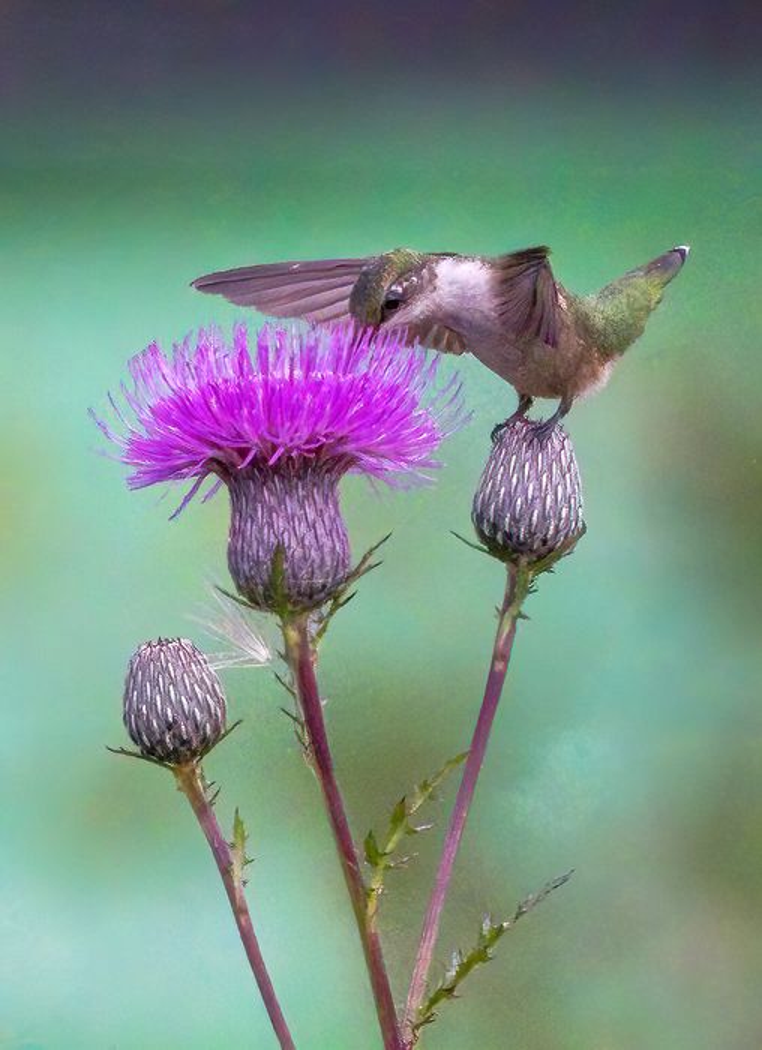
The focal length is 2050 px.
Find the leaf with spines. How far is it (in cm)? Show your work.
Pixel: (479, 953)
Opposite edges: (413, 1032), (566, 872)
Span in pixels = √((566 - 413)² + (1032 - 872)²) = 221 px
Physical span ≈ 3.4 cm
Depth = focal length × physical span / span in pixels = 2050 × 3.4 / 221 = 31.5 cm
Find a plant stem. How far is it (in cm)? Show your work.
Pixel: (467, 788)
Opposite edges: (408, 1044), (521, 563)
Span in pixels = √((521 - 408)² + (1044 - 563)²) = 494 px
Physical span ≈ 8.0 cm
Depth = focal length × physical span / span in pixels = 2050 × 8.0 / 494 = 33.2 cm
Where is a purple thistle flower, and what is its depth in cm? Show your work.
Pixel: (285, 440)
Opposite edges: (120, 452), (462, 419)
Span in pixels = √((462 - 120)² + (452 - 419)²) = 344 px
Physical span ≈ 5.7 cm
Depth = focal length × physical span / span in pixels = 2050 × 5.7 / 344 = 34.0 cm
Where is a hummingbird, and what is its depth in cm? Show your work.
Pixel: (471, 308)
Opposite edges: (197, 281), (642, 330)
Span in pixels = √((642 - 197)² + (330 - 281)²) = 448 px
Physical span ≈ 8.3 cm
Depth = focal length × physical span / span in pixels = 2050 × 8.3 / 448 = 38.0 cm
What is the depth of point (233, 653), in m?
0.37
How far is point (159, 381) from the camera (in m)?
0.34
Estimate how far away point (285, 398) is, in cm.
33.2
